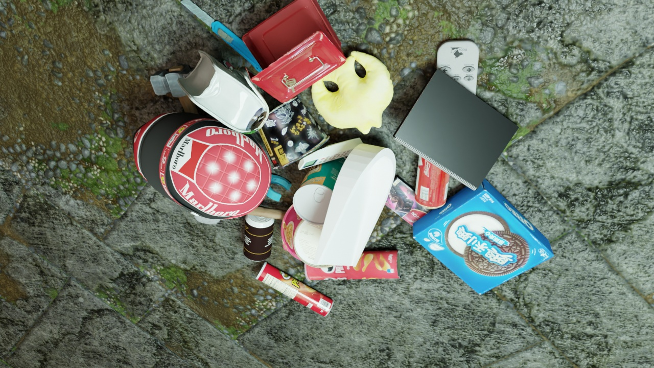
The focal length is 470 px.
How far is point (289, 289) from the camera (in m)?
1.236
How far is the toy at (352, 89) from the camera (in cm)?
93.0
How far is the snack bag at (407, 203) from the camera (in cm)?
106.1
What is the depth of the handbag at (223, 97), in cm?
90.0
